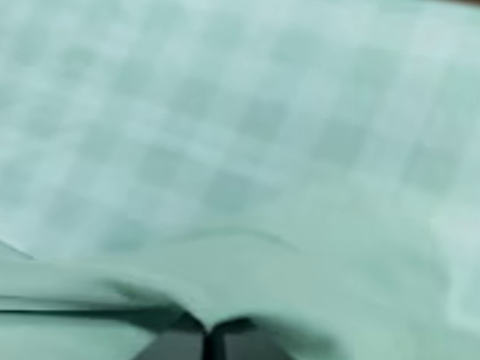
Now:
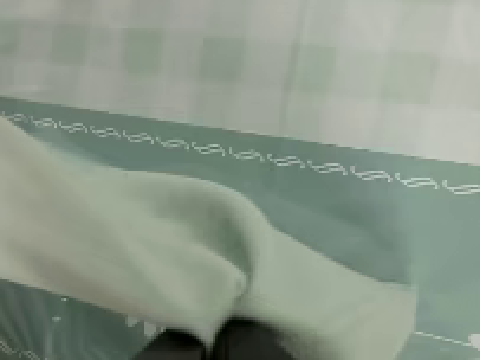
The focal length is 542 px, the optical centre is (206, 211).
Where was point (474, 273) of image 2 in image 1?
out of view
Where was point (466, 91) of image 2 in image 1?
out of view
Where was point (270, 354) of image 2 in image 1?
on the gripper
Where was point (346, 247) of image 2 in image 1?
out of view
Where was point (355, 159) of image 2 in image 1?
out of view
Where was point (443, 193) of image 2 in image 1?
out of view
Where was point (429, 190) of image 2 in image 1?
out of view
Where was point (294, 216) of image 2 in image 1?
out of view
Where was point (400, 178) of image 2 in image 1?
out of view
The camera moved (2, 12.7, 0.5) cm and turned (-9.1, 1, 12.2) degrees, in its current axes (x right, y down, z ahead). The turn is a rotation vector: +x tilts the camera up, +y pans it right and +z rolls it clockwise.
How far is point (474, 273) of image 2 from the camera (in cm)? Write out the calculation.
Same point in image 1: out of view, so can't triangulate
Depth ≈ 40.4 cm
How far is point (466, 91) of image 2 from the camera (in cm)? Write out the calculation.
Same point in image 1: out of view, so can't triangulate
Depth ≈ 41.0 cm
